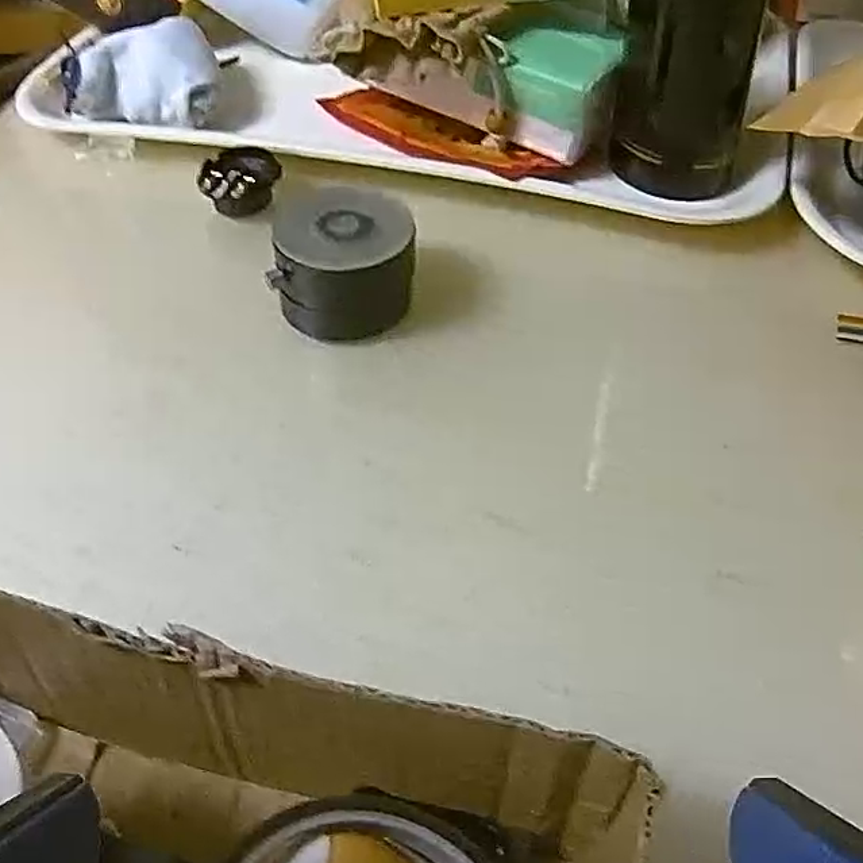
Question: Robot gripper fingers open to 0.9 inches: is the short cylinder narrow enough to fit between them?
A. Yes B. No
Answer: B

Question: If the tray at pixel <284, 127> were slid to the short cylinder, which way would it move in the image, down or up?
A. down B. up
Answer: A

Question: Does the tray at pixel <284, 127> have to move left or right to be centred horizontally in the picture?
A. right B. left
Answer: A

